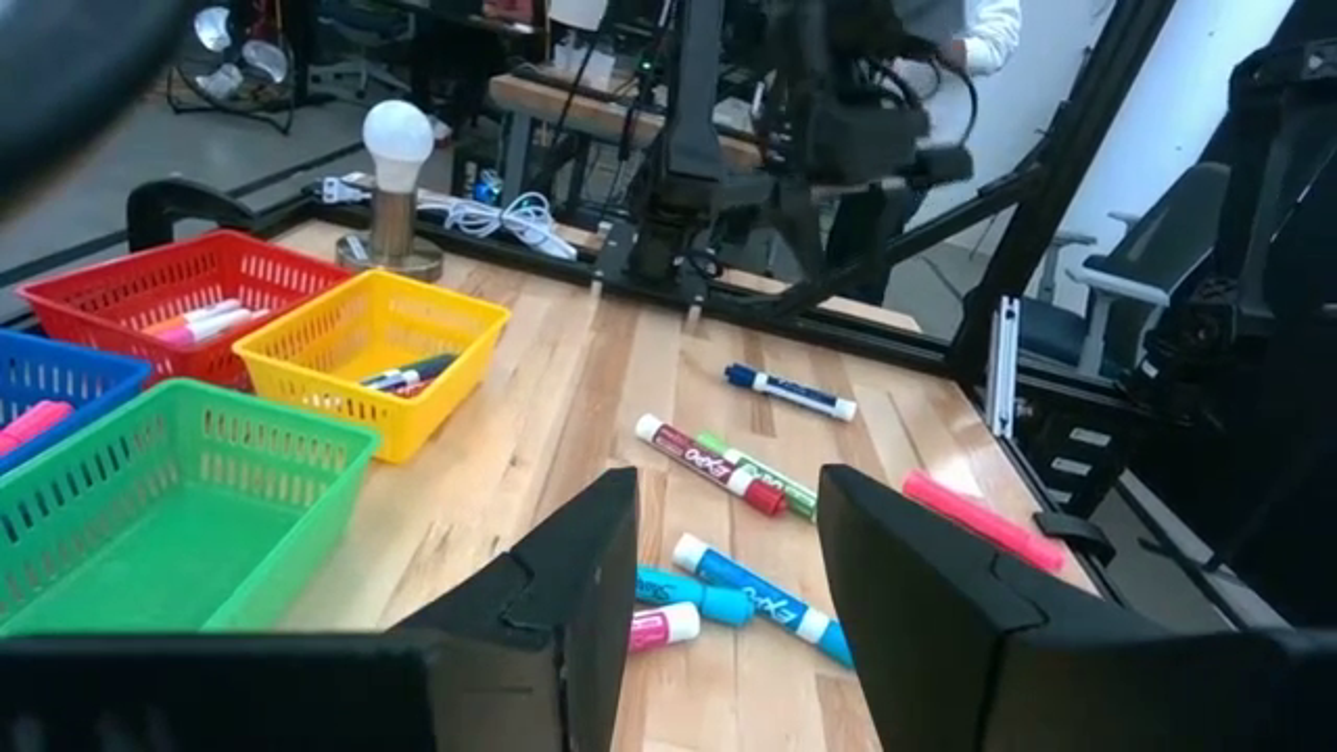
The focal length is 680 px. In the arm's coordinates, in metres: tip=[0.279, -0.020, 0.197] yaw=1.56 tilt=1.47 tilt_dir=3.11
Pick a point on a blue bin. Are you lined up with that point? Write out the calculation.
Blue bin: at (57, 372)
Where the gripper would land if lowered straight down: below the image
Offset right in the image ≈ -0.302 m
Offset up in the image ≈ 0.221 m
Image right, in the arm's axes = (cos(yaw), sin(yaw)) = (cos(1.56), sin(1.56)) = (0.011, 1.000)
Image up, in the arm's axes = (-sin(yaw), cos(yaw)) = (-1.000, 0.011)
Move = offset right × image right + offset up × image up = -0.302 × (0.011, 1.000) + 0.221 × (-1.000, 0.011) = (-0.224, -0.300) m
Target = tip + move = (0.279, -0.020) + (-0.224, -0.300) = (0.055, -0.320) m
Length of the move = √((-0.224)² + (-0.300)²) = 0.374 m
Lined up (within 0.02 m)? 0.374 ≥ 0.02, so no
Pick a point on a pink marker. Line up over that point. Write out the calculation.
Pink marker: at (665, 625)
Where the gripper would land if lowered straight down: below the image
Offset right in the image ≈ 0.026 m
Offset up in the image ≈ 0.162 m
Image right, in the arm's axes = (cos(yaw), sin(yaw)) = (cos(1.56), sin(1.56)) = (0.011, 1.000)
Image up, in the arm's axes = (-sin(yaw), cos(yaw)) = (-1.000, 0.011)
Move = offset right × image right + offset up × image up = 0.026 × (0.011, 1.000) + 0.162 × (-1.000, 0.011) = (-0.162, 0.028) m
Target = tip + move = (0.279, -0.020) + (-0.162, 0.028) = (0.117, 0.008) m
Length of the move = √((-0.162)² + 0.028²) = 0.164 m
Lined up already (within 0.02 m)? 0.164 ≥ 0.02, so no
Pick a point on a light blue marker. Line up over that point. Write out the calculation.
Light blue marker: at (819, 629)
Where the gripper would land if lowered straight down: below the image
Offset right in the image ≈ 0.111 m
Offset up in the image ≈ 0.179 m
Image right, in the arm's axes = (cos(yaw), sin(yaw)) = (cos(1.56), sin(1.56)) = (0.011, 1.000)
Image up, in the arm's axes = (-sin(yaw), cos(yaw)) = (-1.000, 0.011)
Move = offset right × image right + offset up × image up = 0.111 × (0.011, 1.000) + 0.179 × (-1.000, 0.011) = (-0.178, 0.113) m
Target = tip + move = (0.279, -0.020) + (-0.178, 0.113) = (0.101, 0.093) m
Length of the move = √((-0.178)² + 0.113²) = 0.211 m
Lined up already (within 0.02 m)? 0.211 ≥ 0.02, so no
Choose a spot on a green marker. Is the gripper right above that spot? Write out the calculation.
Green marker: at (801, 498)
Where the gripper would land if lowered straight down: below the image
Offset right in the image ≈ 0.120 m
Offset up in the image ≈ 0.295 m
Image right, in the arm's axes = (cos(yaw), sin(yaw)) = (cos(1.56), sin(1.56)) = (0.011, 1.000)
Image up, in the arm's axes = (-sin(yaw), cos(yaw)) = (-1.000, 0.011)
Move = offset right × image right + offset up × image up = 0.120 × (0.011, 1.000) + 0.295 × (-1.000, 0.011) = (-0.294, 0.123) m
Target = tip + move = (0.279, -0.020) + (-0.294, 0.123) = (-0.015, 0.103) m
Length of the move = √((-0.294)² + 0.123²) = 0.319 m
Lined up (within 0.02 m)? 0.319 ≥ 0.02, so no
